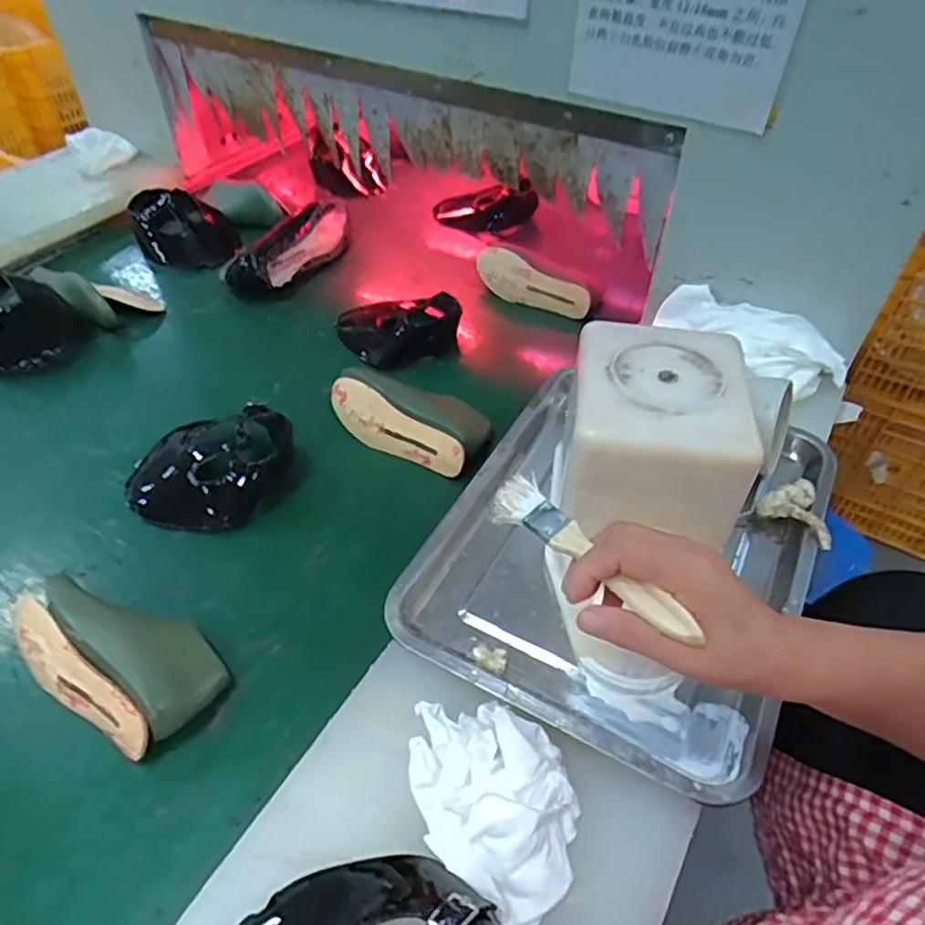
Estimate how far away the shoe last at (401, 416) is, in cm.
73.0
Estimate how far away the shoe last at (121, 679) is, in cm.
53.2
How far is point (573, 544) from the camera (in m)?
0.377
